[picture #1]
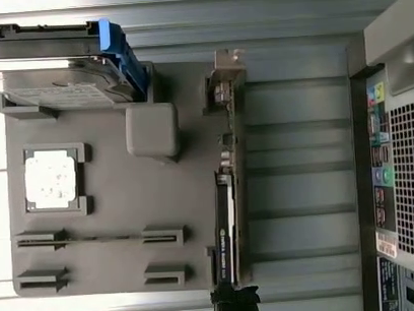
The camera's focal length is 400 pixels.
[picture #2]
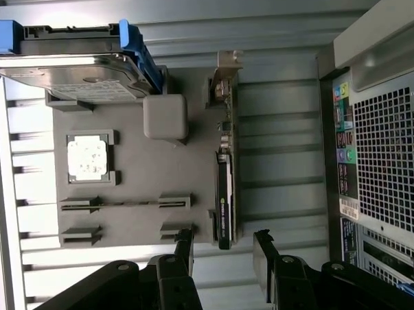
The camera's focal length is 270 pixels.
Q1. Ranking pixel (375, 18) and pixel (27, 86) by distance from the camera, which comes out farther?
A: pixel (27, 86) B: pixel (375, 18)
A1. A

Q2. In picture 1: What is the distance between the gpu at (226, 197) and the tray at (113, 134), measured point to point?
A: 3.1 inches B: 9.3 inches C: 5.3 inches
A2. C

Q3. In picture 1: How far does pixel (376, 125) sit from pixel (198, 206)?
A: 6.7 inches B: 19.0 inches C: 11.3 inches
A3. A

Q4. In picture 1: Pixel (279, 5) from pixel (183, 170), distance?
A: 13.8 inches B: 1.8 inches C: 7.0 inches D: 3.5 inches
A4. C

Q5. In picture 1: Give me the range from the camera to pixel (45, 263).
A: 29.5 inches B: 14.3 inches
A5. B

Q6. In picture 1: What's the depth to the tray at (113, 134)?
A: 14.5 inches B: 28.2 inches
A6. A

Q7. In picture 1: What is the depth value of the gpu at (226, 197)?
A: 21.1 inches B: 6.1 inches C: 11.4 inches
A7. C

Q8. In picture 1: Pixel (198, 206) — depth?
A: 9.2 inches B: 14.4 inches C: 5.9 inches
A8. B

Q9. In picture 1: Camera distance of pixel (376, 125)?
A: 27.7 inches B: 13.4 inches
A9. B

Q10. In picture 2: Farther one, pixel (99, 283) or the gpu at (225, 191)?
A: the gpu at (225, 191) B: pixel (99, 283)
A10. A

